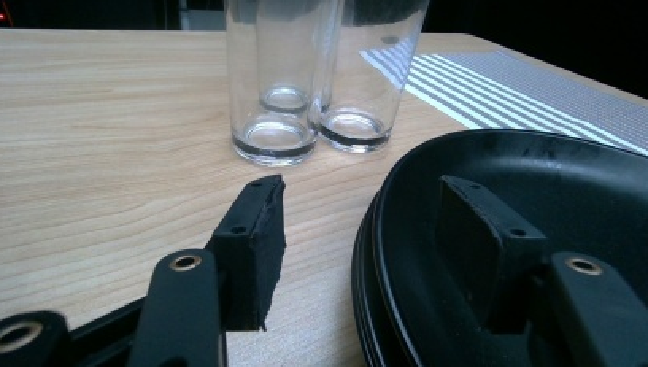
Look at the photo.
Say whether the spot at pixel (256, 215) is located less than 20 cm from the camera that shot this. yes
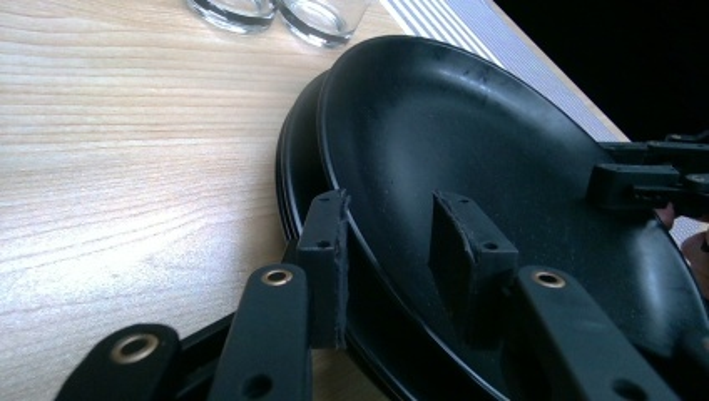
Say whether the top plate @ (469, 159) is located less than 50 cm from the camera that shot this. yes
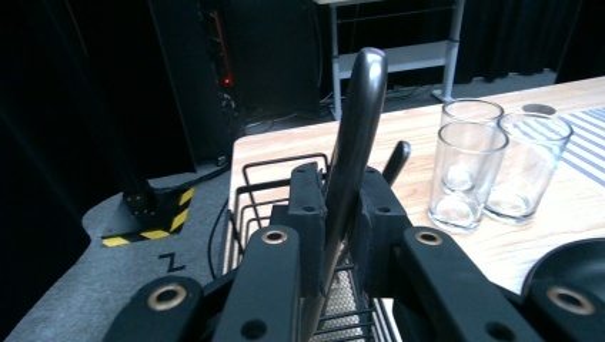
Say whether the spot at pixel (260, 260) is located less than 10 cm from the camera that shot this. yes
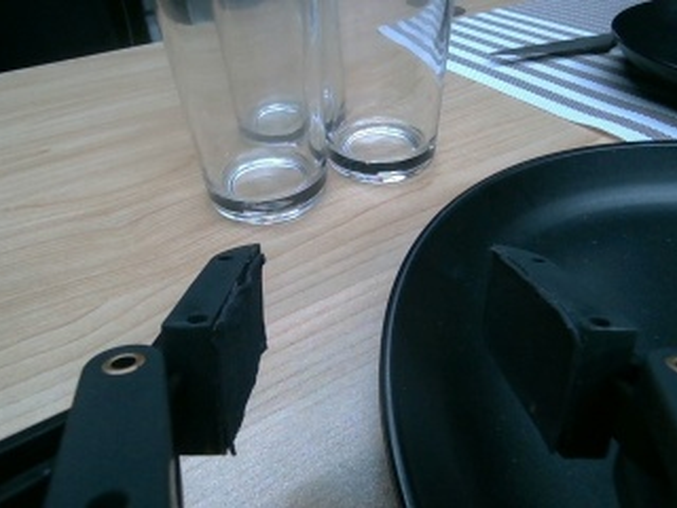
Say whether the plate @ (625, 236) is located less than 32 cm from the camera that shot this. yes
